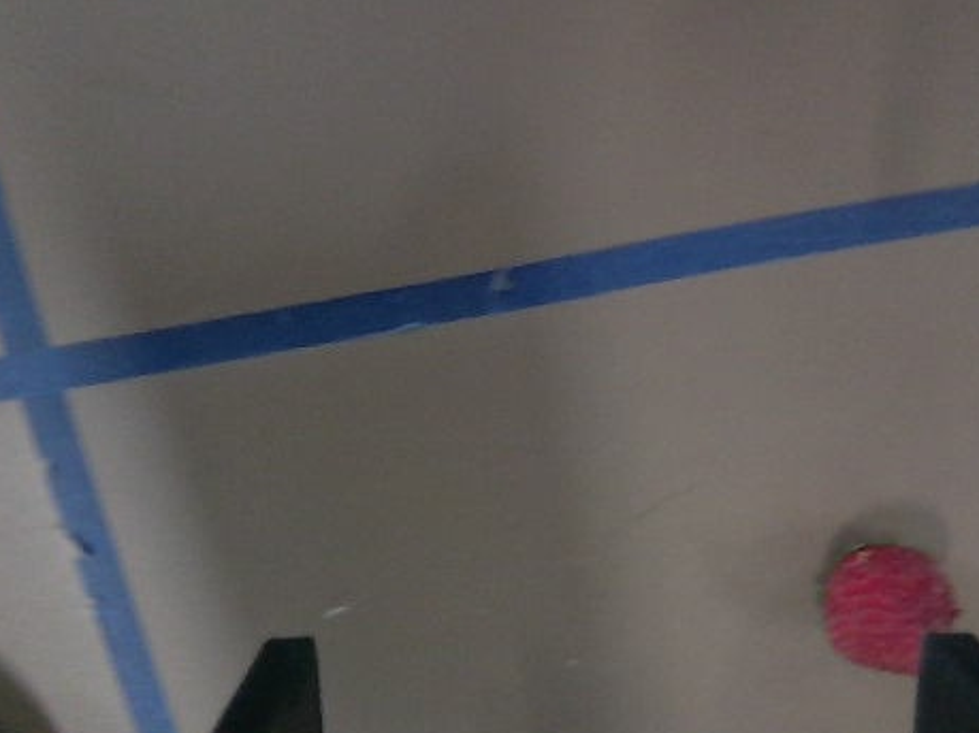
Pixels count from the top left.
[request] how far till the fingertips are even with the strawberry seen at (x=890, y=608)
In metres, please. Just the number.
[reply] 0.071
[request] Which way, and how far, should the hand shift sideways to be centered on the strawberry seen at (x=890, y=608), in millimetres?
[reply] 67 right
